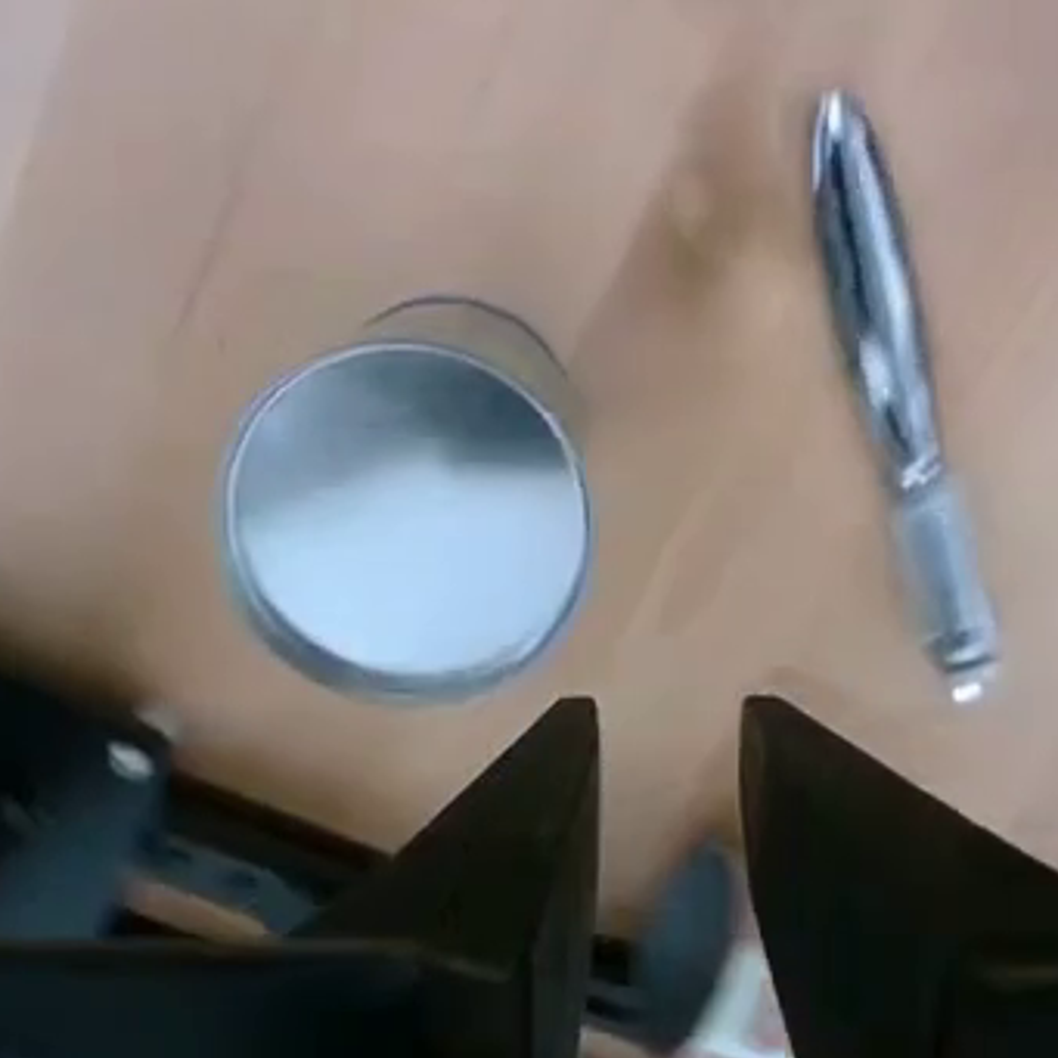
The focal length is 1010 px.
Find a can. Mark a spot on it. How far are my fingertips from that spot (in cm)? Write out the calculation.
Where the fingertips would meet: at (663, 734), depth: about 11.0 cm
Can: at (407, 485), depth: about 17.8 cm
Ahead = object depth - fingertip depth = 17.8 - 11.0 = 6.8 cm
Right of the fingertips: about -3.9 cm
Down from the fingertips: about -3.2 cm
Straight-line distance = sqrt(ahead^2 + right^2 + down^2) = sqrt(6.8^2 + (-3.9)^2 + (-3.2)^2) = 8.5 cm
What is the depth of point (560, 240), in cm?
25.4
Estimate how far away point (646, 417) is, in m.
0.271
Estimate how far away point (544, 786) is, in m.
0.081
